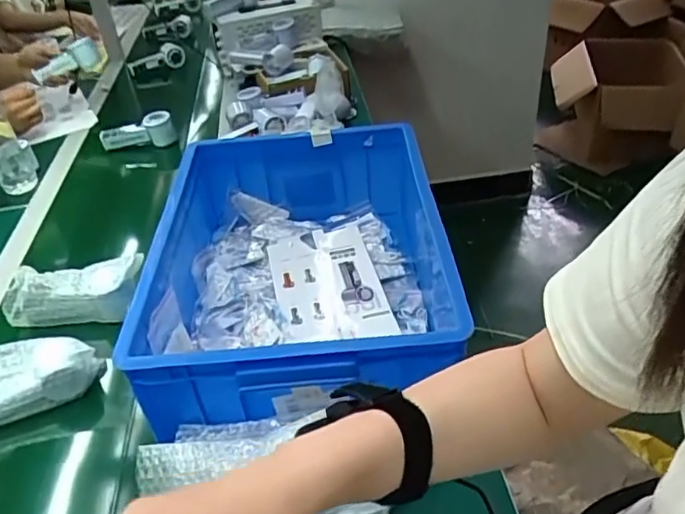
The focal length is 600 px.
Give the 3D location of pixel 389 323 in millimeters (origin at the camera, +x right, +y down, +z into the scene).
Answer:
(59, 84, 752)

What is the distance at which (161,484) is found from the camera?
1.854ft

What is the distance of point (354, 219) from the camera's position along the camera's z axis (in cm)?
99.8

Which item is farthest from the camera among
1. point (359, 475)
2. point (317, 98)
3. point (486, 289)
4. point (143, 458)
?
point (486, 289)

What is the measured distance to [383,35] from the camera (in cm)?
162.6

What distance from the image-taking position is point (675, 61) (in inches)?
91.53

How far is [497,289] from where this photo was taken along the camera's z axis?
2.068m

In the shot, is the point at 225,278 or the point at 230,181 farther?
the point at 230,181

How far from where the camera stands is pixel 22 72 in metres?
1.429

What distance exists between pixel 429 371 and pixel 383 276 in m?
0.249

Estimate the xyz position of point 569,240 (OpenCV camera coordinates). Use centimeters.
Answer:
(79.8, -5.9, 209.6)

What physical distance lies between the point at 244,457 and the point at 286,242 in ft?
1.287

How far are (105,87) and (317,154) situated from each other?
3.029ft

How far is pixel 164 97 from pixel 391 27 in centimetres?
68.1

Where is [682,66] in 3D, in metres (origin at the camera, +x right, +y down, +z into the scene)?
(1.322, -0.740, 2.306)

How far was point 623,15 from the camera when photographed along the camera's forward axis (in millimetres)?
2486

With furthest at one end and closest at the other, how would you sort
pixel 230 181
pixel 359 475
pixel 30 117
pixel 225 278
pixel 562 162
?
pixel 562 162
pixel 30 117
pixel 230 181
pixel 225 278
pixel 359 475

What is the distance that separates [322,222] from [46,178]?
645mm

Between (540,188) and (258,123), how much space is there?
138.6cm

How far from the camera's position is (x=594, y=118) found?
7.649ft

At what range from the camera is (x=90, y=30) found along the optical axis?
1.662 meters

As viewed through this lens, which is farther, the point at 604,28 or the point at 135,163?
the point at 604,28
